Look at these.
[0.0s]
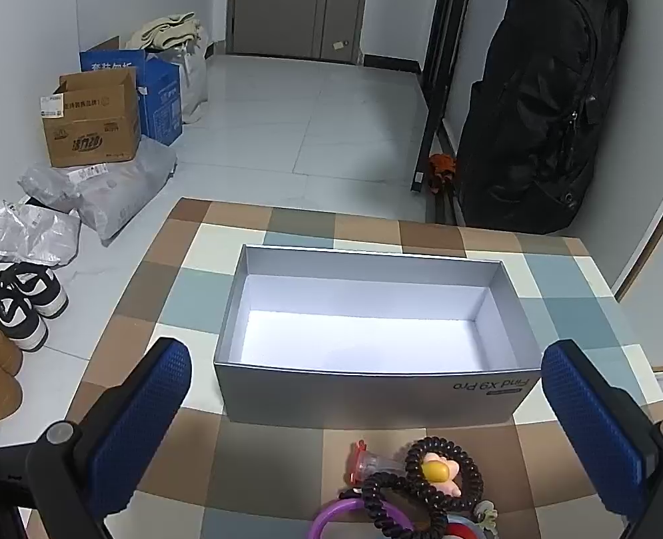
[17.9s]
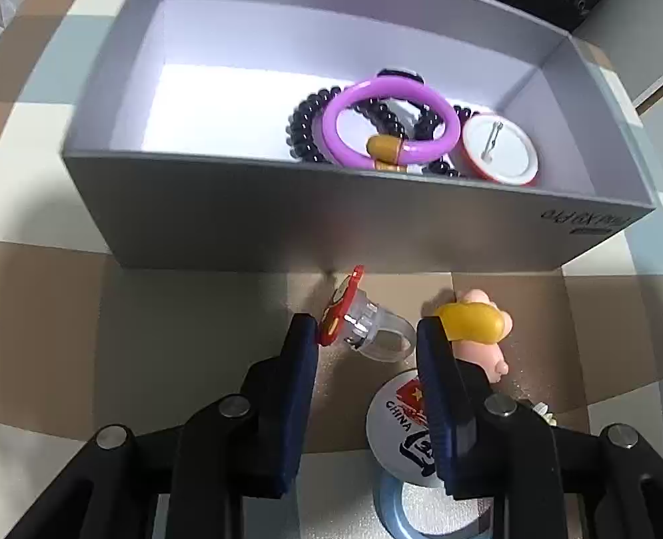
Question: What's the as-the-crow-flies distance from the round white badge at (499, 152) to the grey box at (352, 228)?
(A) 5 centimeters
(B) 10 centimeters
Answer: (B) 10 centimeters

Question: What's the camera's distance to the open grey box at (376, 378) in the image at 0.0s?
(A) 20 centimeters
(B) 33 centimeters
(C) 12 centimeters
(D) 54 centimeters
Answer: (A) 20 centimeters

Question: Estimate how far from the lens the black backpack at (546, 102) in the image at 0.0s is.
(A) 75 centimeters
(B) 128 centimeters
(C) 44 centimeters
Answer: (C) 44 centimeters

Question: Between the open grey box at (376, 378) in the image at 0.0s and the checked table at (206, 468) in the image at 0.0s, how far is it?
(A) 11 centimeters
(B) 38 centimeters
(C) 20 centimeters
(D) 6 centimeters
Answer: (A) 11 centimeters

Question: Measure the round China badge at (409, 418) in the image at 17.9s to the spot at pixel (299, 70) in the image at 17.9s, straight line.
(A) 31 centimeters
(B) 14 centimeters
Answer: (B) 14 centimeters

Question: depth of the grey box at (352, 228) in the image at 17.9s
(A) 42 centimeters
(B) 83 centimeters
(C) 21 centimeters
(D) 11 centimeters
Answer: (D) 11 centimeters

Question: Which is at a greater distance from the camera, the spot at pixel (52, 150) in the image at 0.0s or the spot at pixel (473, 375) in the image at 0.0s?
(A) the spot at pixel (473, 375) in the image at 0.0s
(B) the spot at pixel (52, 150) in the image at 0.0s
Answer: (B) the spot at pixel (52, 150) in the image at 0.0s

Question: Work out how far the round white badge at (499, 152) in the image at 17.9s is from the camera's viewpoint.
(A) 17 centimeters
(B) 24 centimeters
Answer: (A) 17 centimeters

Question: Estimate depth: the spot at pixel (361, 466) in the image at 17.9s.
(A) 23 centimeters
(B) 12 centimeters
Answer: (B) 12 centimeters

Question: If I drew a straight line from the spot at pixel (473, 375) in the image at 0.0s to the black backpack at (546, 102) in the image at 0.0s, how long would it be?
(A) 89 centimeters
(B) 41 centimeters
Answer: (B) 41 centimeters

